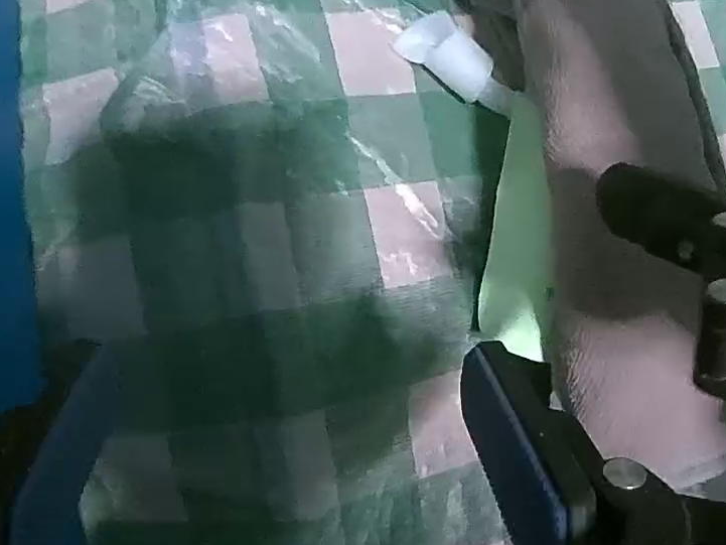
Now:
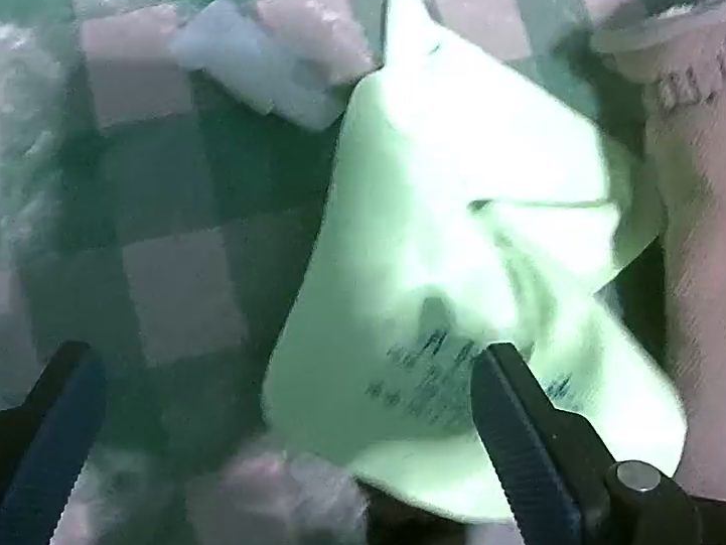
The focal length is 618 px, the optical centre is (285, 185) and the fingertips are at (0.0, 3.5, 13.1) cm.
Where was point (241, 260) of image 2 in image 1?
[451, 210]
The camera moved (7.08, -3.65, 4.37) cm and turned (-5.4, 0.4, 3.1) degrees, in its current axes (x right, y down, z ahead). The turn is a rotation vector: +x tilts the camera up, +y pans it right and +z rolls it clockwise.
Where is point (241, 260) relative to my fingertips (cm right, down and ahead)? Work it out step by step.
Same point in image 1: (451, 210)
Lens distortion: small
With the camera's turn undone = (451, 210) rotated by (5.4, -0.4, -3.1) degrees = (446, 143)
Disparity in x = 446 − 241 = 205 px
Pixels from centre = 446 − 285 = 161 px
Depth = (focal length × move right − pixels from centre × move ahead) ÷ disparity = (618 × 7.08 − 161 × 4.37) ÷ 205 = (4375.44 − 703.57) ÷ 205 = 3671.87 ÷ 205 = 17.9 cm
Right of the camera = (x − centre x) × depth ÷ focal length = (241 − 285) × 17.9 ÷ 618 = -1.3 cm
Down from the camera = (y − centre y) × depth ÷ focal length = (260 − 185) × 17.9 ÷ 618 = 2.2 cm
Offset = (right, down, depth) − fingertips = (-1.3, 2.2, 17.9) − (0.0, 3.5, 13.1) = (-1.3, -1.3, 4.8) cm
Between the fingers? no
